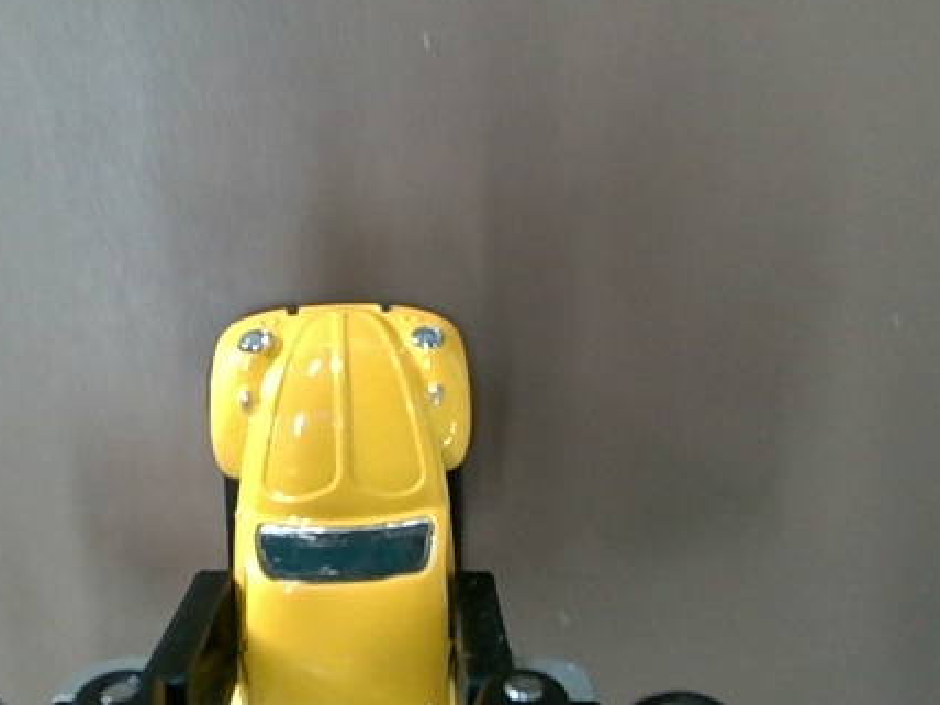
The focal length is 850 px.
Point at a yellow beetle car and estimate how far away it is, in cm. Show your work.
Position in the image: (337, 400)
Edge pixels: (233, 557), (453, 557)
Size in the image = 453 - 233 = 220 px
Actual size ≈ 3.7 cm
Depth = focal length × actual size / size in the image = 850 × 3.7 / 220 = 14.3 cm
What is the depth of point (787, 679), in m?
0.19
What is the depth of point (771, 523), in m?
0.18
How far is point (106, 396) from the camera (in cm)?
16.8
